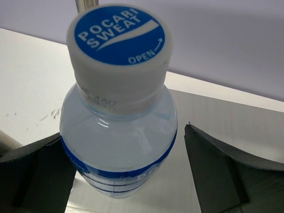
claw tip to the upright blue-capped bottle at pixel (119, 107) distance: 0.081 m
